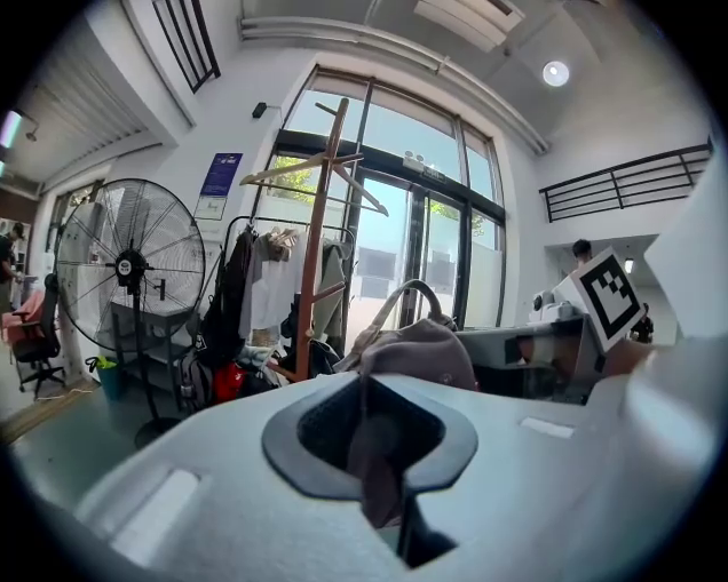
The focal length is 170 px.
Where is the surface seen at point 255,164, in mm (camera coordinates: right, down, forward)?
(-939, -1108, 1156)

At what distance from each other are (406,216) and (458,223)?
0.845 metres

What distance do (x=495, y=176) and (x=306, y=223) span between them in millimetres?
3563

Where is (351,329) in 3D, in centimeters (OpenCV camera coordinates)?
(-12.3, 40.0, 174.2)

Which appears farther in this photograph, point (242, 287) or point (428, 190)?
point (428, 190)

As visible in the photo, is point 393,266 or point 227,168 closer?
point 227,168

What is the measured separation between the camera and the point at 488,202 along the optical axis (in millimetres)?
2258

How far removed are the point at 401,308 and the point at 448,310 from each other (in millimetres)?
708

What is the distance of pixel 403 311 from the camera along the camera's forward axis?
1897mm

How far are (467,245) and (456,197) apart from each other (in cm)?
70.3

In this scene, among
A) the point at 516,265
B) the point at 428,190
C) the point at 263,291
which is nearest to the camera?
the point at 263,291

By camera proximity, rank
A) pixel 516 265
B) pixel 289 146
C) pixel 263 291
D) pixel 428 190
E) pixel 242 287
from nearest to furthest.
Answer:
pixel 242 287, pixel 263 291, pixel 289 146, pixel 428 190, pixel 516 265

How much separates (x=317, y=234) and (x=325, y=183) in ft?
0.459

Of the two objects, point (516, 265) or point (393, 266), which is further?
point (516, 265)

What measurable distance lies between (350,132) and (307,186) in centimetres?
90.5

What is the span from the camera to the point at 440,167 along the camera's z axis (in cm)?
200.8

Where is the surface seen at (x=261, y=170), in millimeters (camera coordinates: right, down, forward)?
(-978, -1152, 1313)

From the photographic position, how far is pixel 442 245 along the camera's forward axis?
2028 millimetres

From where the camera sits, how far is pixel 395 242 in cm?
184.9

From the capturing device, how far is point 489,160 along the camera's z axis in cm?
244.4

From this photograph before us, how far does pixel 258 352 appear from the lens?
5.260ft

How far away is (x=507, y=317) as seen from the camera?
2.292m

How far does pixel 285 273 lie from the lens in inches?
40.09
